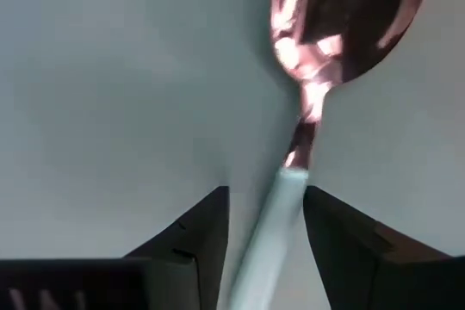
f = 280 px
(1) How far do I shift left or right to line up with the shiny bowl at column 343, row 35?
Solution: Right 1.7 cm
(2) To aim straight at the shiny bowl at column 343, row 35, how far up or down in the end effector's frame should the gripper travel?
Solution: Up 5.9 cm
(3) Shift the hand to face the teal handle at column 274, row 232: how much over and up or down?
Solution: Right 0.0 cm, then down 1.3 cm
